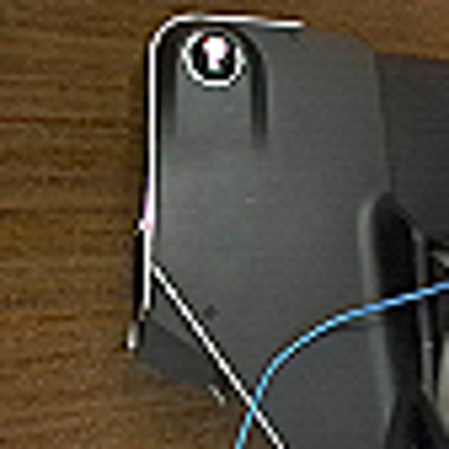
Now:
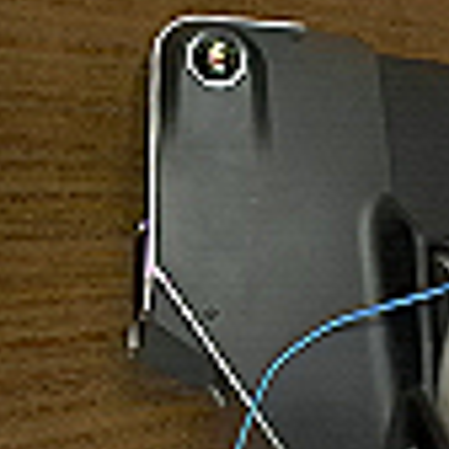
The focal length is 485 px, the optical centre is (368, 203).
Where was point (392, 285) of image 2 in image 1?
[391, 285]
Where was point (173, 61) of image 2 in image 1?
[170, 61]
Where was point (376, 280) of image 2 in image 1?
[376, 279]
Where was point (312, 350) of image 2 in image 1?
[310, 349]
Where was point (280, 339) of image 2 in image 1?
[278, 338]
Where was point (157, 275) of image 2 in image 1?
[157, 275]
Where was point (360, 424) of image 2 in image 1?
[360, 423]
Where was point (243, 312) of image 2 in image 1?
[242, 312]
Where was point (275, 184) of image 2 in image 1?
[273, 183]
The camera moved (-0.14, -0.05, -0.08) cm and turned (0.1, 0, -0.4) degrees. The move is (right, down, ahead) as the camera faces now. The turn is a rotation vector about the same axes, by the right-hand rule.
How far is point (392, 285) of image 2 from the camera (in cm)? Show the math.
Same point in image 1: (391, 285)
Lens distortion: small
Corrected for the turn = (391, 285) rotated by (-0.1, 0, 0.4) degrees = (390, 286)
Disparity in x = 390 − 392 = -2 px, too small to triangulate
Estimated depth ≈ 44.3 cm
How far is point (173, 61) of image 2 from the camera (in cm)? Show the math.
Same point in image 1: (170, 61)
Lens distortion: small
Corrected for the turn = (170, 61) rotated by (-0.1, 0, 0.4) degrees = (171, 61)
Disparity in x = 171 − 173 = -2 px, too small to triangulate
Estimated depth ≈ 44.8 cm
